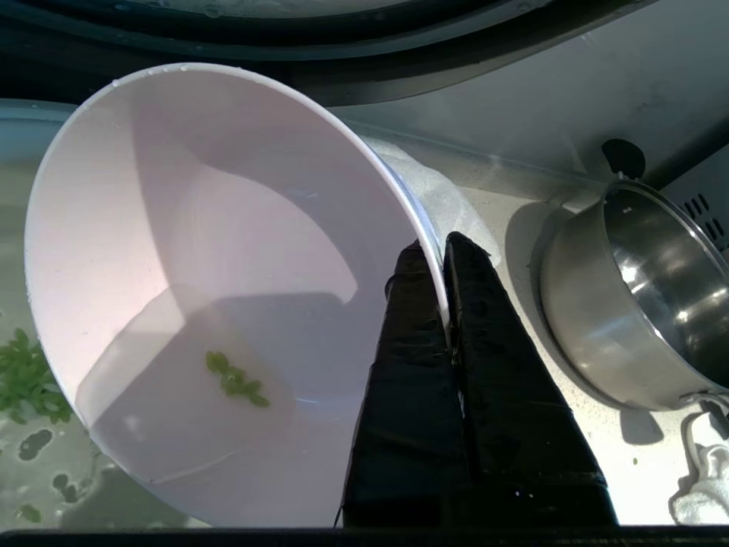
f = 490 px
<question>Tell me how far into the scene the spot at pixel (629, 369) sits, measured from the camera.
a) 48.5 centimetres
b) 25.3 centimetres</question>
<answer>a</answer>
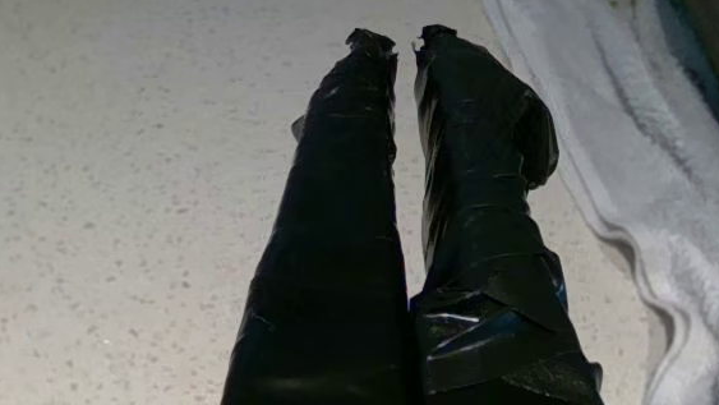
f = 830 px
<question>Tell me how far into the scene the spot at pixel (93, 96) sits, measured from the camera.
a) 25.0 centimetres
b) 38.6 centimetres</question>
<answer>b</answer>
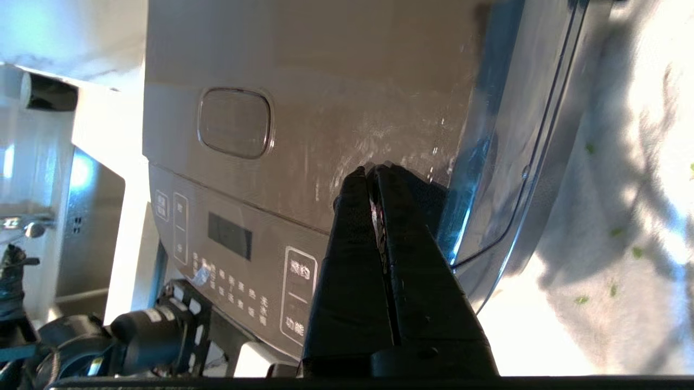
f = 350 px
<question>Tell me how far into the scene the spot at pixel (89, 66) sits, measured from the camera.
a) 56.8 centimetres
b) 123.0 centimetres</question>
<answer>a</answer>
